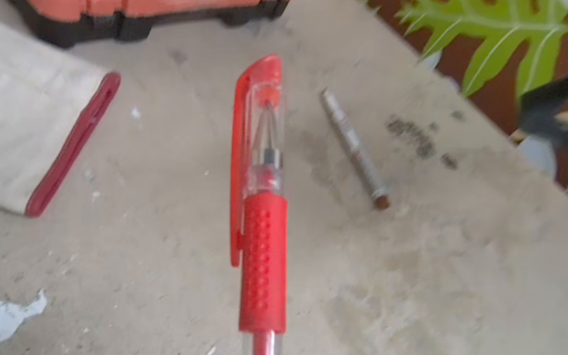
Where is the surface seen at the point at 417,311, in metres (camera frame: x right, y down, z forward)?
(0.092, 0.088, 0.327)

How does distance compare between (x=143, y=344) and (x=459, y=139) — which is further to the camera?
(x=459, y=139)

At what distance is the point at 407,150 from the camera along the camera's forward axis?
17.94 inches

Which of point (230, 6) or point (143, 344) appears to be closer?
point (143, 344)

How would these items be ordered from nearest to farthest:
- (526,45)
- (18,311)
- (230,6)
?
(18,311) → (230,6) → (526,45)

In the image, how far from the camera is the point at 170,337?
0.237m

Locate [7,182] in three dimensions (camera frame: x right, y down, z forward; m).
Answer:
(-0.147, 0.003, 0.241)

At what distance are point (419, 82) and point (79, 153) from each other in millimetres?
405

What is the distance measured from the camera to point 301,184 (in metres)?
0.360

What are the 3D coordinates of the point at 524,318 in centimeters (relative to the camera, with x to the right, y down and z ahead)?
(18.7, 10.4, 37.2)

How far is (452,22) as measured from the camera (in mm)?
661

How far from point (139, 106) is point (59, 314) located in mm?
161

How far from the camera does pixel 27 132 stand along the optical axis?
0.269 metres

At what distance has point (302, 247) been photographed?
319 mm

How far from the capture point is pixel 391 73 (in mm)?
548

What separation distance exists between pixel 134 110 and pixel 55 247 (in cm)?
12.2

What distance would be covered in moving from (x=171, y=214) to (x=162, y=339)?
7.9cm

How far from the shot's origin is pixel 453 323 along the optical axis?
33.4 cm

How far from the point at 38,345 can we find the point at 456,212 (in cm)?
34.7

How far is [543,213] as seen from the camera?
49.1 cm

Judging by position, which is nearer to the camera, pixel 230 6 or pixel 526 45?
pixel 230 6

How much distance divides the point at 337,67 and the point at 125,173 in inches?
11.09

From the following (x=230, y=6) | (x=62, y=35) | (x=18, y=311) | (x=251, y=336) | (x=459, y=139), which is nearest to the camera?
(x=251, y=336)
